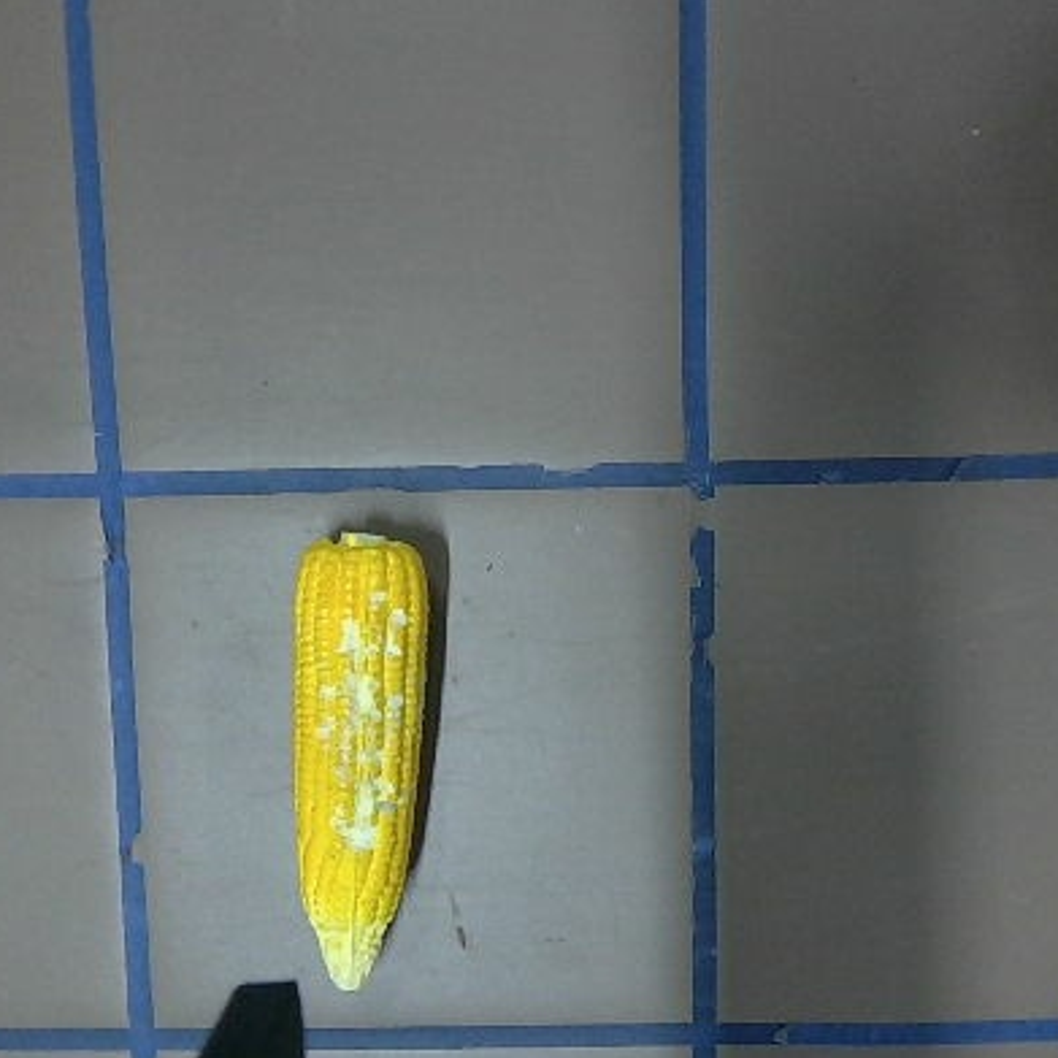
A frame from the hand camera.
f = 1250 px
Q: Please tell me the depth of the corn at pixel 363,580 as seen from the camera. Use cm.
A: 47.3
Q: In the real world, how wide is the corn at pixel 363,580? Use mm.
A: 47
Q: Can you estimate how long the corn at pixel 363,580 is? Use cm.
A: 18.2
